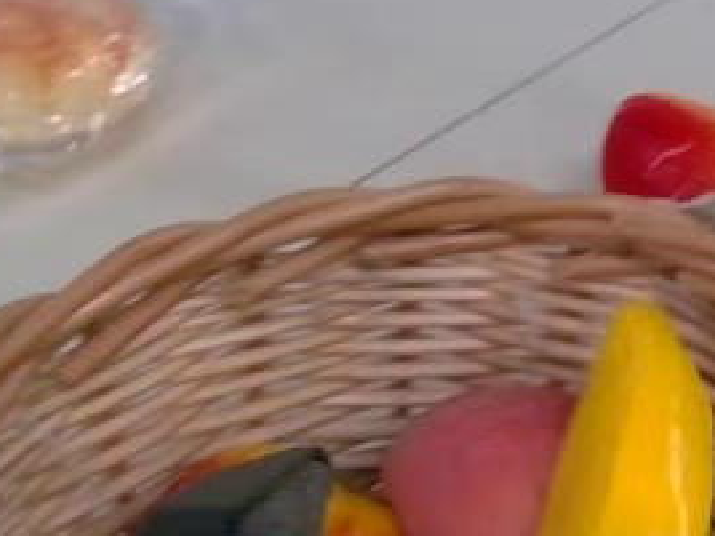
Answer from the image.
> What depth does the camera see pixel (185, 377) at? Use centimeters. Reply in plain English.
The camera sees pixel (185, 377) at a depth of 21.1cm.
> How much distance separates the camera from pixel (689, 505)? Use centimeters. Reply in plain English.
From where the picture was taken, pixel (689, 505) is about 16.0cm away.
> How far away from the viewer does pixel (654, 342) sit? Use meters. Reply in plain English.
In this image, the depth of pixel (654, 342) is roughly 0.182m.
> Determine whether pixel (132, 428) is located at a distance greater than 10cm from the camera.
Yes
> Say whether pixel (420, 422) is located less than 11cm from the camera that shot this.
No
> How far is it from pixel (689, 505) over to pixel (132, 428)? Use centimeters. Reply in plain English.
The straight-line distance between pixel (689, 505) and pixel (132, 428) is 10.7cm.
